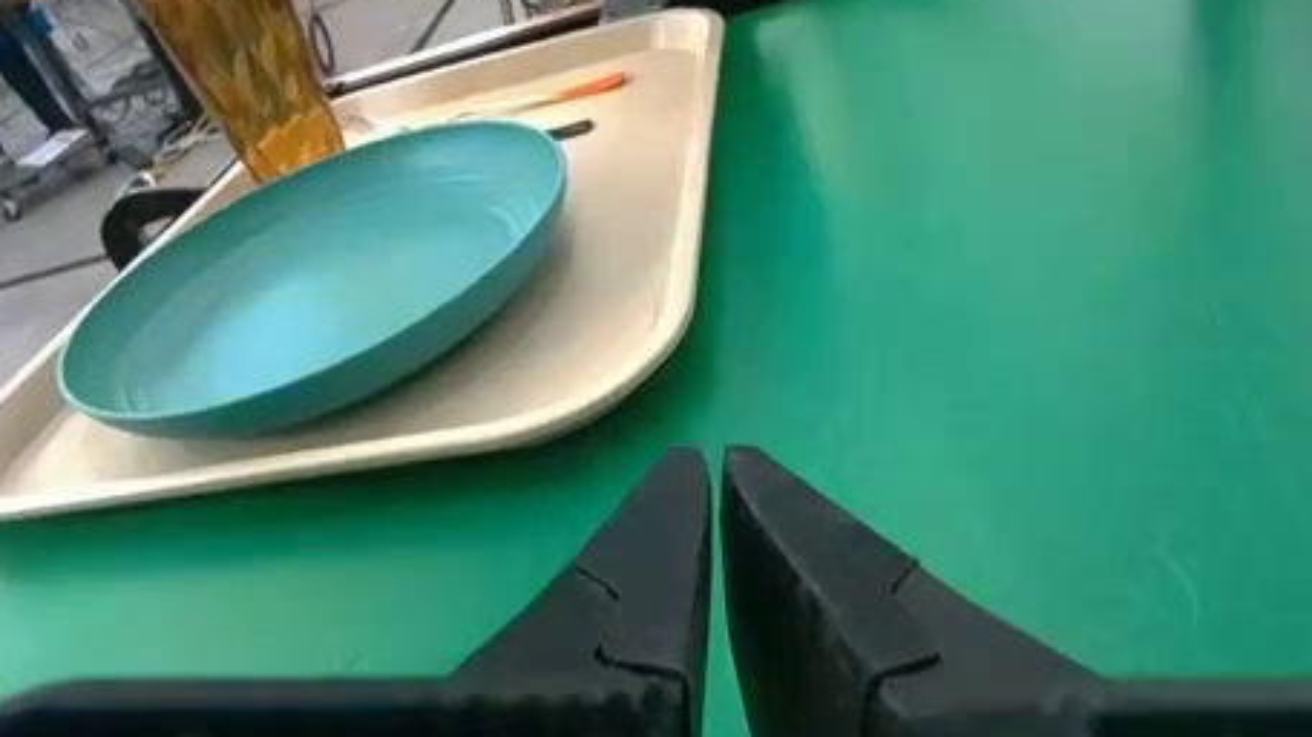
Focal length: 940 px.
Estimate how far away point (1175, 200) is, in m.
0.40
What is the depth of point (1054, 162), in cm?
45.8
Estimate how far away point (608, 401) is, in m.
0.35
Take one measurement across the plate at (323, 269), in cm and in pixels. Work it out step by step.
Real size ≈ 26.6 cm
Edges: (82, 409), (566, 167)
Apparent size = √((566 - 82)² + (409 - 167)²) = 541 px
